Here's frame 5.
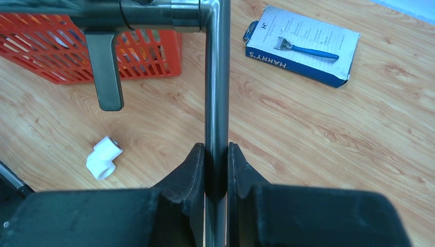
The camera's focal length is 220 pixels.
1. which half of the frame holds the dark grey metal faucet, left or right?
left
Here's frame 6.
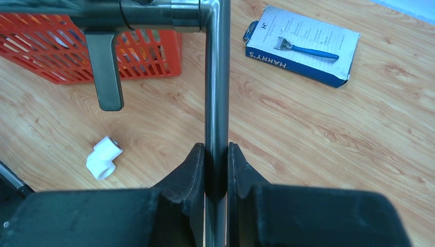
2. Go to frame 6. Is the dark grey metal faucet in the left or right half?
left
